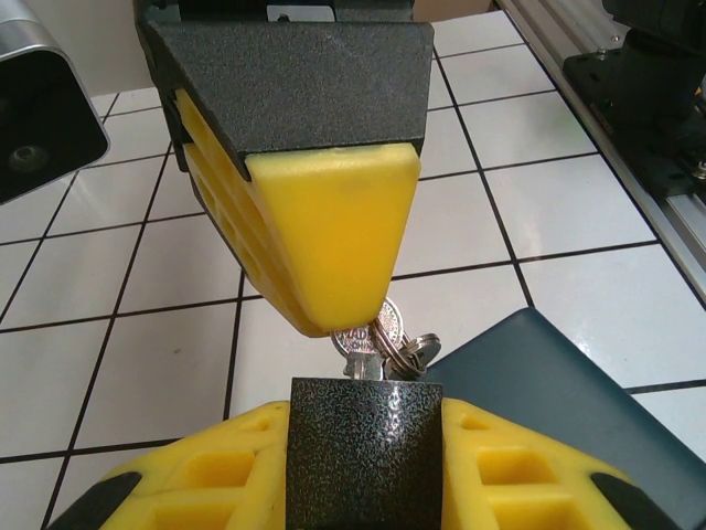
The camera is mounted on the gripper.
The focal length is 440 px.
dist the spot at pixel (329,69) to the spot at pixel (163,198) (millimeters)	371
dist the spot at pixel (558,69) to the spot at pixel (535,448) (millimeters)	481
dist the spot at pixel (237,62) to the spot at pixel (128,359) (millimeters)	281
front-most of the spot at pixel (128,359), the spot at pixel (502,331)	spot at pixel (502,331)
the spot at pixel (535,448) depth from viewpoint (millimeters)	71
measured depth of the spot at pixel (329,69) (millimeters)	85
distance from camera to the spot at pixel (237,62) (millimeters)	80
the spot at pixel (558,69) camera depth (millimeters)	448
